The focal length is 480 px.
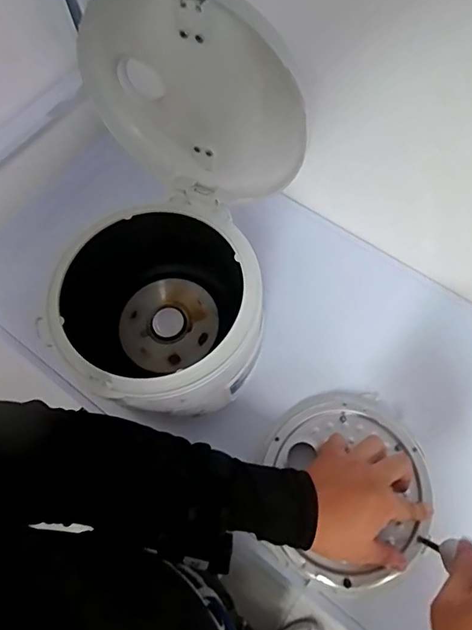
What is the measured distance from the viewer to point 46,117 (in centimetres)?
69.0

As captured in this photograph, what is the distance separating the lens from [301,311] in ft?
2.238

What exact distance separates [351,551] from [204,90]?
44.0 cm

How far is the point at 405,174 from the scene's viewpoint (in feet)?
1.940

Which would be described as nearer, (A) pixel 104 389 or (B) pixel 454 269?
(A) pixel 104 389

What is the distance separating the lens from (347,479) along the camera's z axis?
0.478 meters

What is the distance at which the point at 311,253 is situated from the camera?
64.4cm

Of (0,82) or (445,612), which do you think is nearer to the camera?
(445,612)

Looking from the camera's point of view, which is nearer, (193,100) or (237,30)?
(237,30)

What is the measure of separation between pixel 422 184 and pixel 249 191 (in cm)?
27.3

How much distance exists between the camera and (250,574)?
4.587 feet

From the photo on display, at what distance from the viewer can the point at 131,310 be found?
56.4cm

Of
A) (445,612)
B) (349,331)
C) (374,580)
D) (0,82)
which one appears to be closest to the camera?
(445,612)

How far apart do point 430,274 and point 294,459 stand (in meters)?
0.313

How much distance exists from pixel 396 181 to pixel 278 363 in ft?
0.989

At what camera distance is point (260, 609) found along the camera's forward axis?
54.27 inches

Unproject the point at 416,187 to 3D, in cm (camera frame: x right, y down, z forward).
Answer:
(23.4, -16.5, 60.0)

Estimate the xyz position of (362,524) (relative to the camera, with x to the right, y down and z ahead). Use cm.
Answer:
(11.9, 19.6, 46.2)

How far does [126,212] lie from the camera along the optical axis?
49.4 cm

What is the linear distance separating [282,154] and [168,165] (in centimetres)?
13.2

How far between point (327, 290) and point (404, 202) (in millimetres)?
156

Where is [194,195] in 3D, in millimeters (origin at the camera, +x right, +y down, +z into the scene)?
(-43, -123, 485)

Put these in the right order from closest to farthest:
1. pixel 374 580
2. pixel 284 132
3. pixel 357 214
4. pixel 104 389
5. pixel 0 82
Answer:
pixel 284 132 → pixel 104 389 → pixel 374 580 → pixel 357 214 → pixel 0 82
